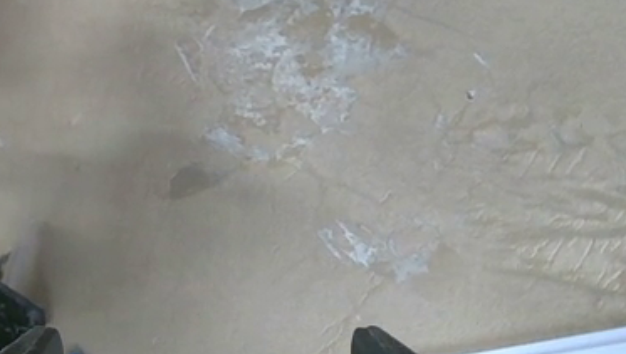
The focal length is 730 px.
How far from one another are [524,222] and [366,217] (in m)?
0.058

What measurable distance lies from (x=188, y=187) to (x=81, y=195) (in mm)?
60

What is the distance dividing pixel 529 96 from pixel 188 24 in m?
0.145

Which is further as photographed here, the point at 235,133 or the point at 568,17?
the point at 235,133

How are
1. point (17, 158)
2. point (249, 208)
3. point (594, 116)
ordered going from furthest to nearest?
point (17, 158), point (249, 208), point (594, 116)

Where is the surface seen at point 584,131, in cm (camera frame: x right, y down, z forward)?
(9.2, -1.4, 26.8)

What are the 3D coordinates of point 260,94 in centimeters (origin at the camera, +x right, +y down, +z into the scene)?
(-2.3, -3.4, 31.1)

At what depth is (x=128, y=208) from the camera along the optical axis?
0.332 m

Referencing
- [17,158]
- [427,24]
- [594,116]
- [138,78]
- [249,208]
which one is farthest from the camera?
[17,158]

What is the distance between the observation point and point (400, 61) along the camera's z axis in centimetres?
29.2

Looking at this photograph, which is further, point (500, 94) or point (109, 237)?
point (109, 237)

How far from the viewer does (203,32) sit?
322 millimetres

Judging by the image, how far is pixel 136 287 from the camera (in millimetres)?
329

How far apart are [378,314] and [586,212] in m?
0.083

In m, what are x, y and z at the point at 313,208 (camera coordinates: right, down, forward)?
(-0.001, 0.013, 0.301)

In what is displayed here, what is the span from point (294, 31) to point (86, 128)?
0.111m

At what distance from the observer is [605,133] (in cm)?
26.6

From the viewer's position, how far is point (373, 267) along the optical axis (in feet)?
0.953

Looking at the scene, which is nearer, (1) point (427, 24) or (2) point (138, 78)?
(1) point (427, 24)

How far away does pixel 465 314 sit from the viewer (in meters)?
0.278

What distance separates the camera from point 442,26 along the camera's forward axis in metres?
0.287

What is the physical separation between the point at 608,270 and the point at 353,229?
0.092 m

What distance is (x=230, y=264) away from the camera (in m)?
0.312
